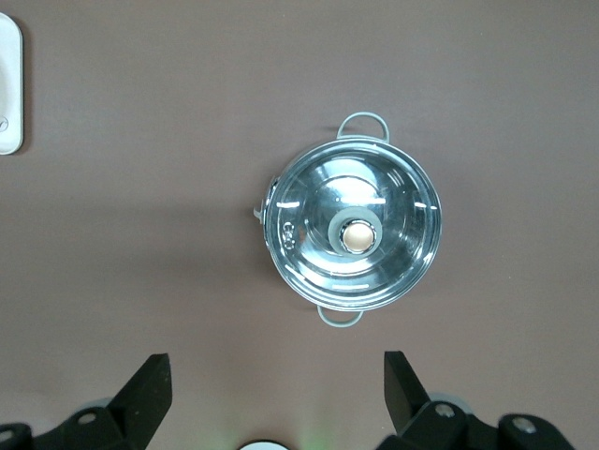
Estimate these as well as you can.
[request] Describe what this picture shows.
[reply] Seen from above, a shiny pot with a clear lid and two looped side handles sits on a plain brownish-grey surface, with black gripper fingers at the bottom and parts of two white objects at the edges.
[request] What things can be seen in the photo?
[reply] A lidded pot, a white object at the left edge, a partly visible round white-topped object, and black gripper fingers.
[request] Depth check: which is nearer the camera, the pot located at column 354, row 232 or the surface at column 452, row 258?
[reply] The pot located at column 354, row 232.
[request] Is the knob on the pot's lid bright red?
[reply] No, it's cream-coloured.
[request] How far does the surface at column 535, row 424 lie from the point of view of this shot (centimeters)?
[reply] ~9.4 cm.
